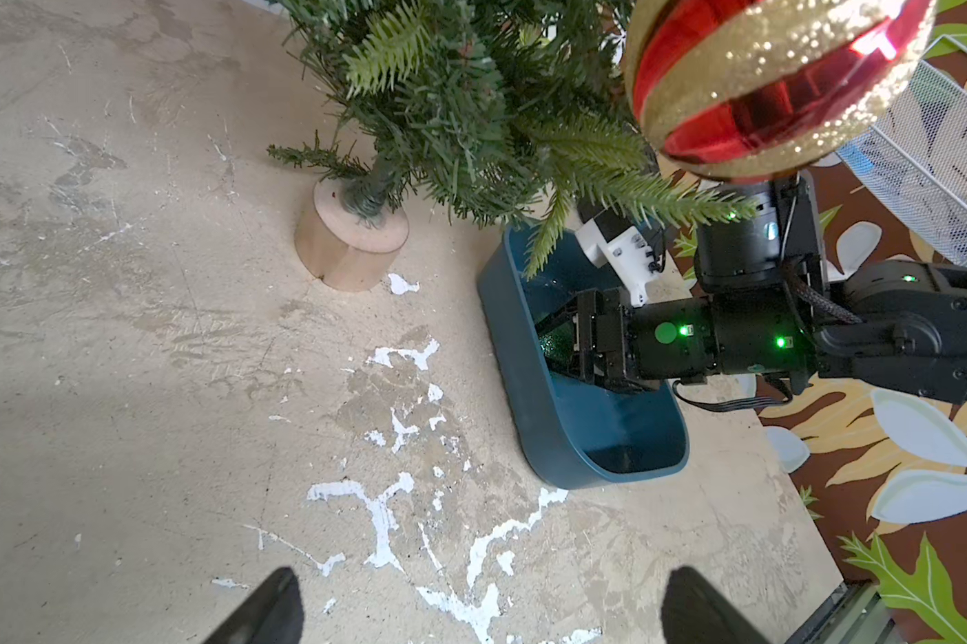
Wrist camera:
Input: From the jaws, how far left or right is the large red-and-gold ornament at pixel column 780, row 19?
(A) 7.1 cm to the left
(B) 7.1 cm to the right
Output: B
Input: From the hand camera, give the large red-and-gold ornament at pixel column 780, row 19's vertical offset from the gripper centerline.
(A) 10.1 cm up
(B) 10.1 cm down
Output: A
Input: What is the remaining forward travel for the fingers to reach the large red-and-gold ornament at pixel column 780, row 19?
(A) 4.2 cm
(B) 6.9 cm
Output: B
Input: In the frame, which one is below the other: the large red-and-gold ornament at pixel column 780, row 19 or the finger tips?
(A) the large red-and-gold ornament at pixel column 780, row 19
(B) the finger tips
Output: B
